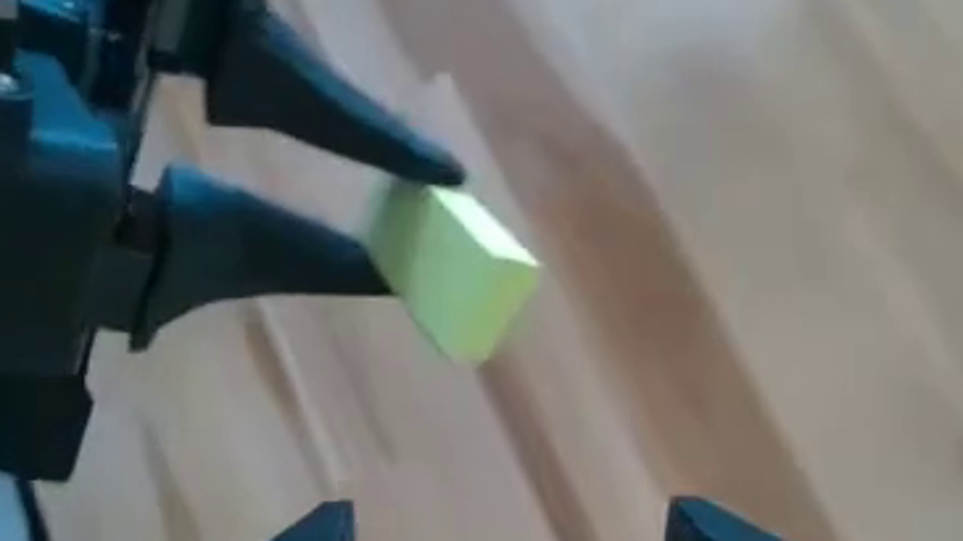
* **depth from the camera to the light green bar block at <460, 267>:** 216 millimetres
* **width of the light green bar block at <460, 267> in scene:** 33 millimetres
